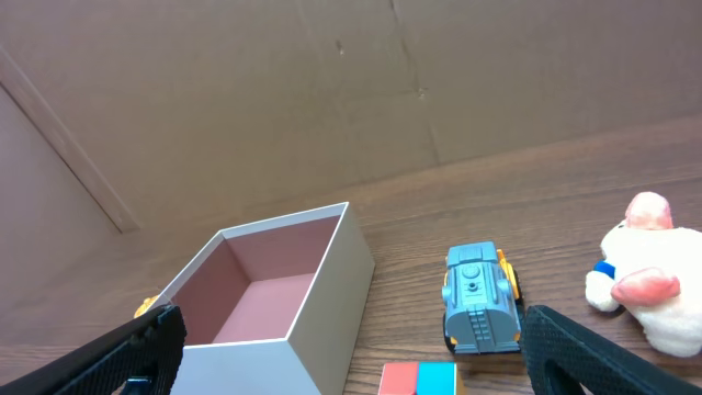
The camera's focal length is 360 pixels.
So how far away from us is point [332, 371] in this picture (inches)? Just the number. 11.4
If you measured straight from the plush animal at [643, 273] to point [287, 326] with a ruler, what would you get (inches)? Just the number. 12.7
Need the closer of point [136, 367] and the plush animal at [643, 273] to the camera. point [136, 367]
